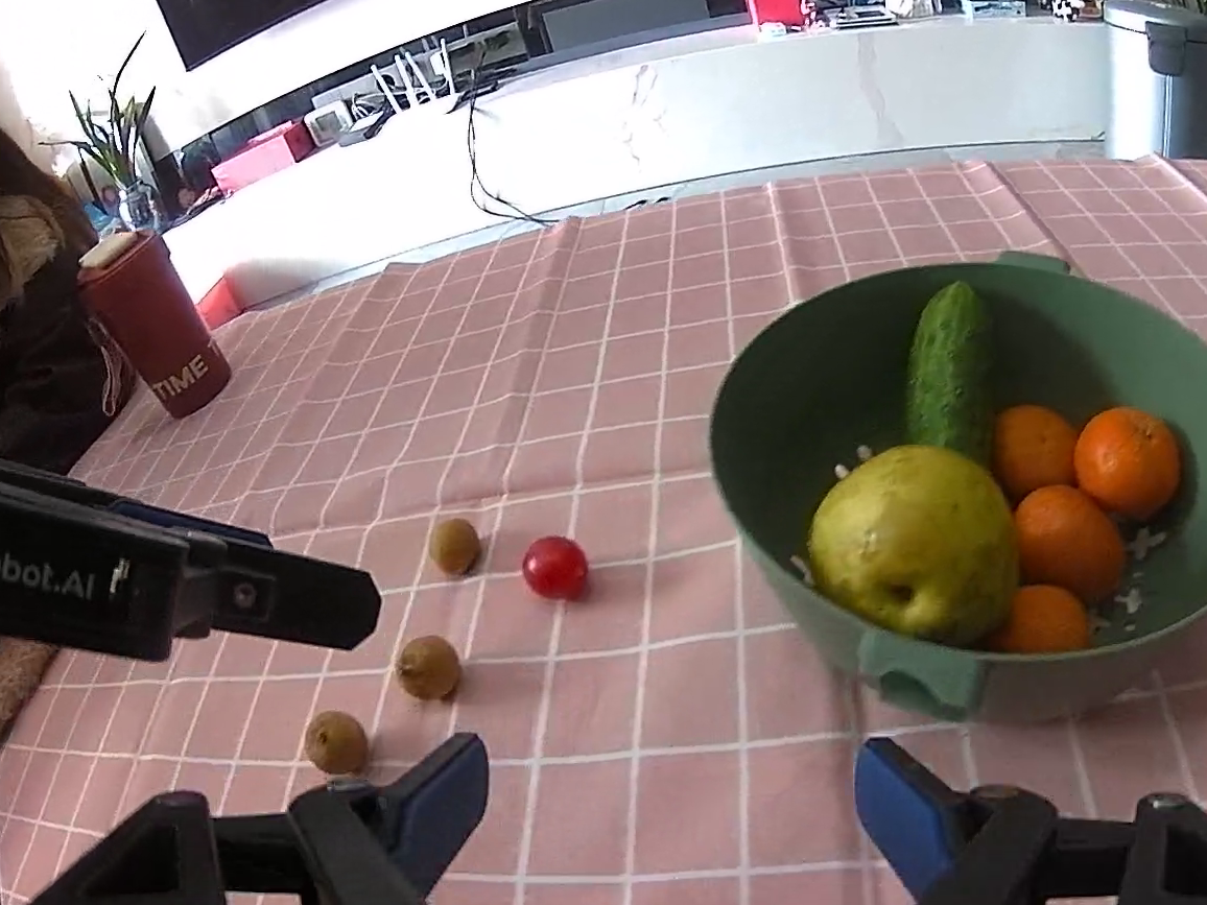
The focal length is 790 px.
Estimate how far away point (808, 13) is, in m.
1.397
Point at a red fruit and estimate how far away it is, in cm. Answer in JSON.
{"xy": [555, 564], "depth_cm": 31.3}
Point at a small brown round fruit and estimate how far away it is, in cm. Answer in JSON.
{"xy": [427, 668], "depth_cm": 29.2}
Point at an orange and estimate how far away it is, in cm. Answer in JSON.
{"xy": [1130, 451], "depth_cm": 24.5}
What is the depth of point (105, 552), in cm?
10.1
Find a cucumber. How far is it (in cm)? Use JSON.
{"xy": [949, 371], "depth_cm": 27.1}
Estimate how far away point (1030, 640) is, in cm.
21.2
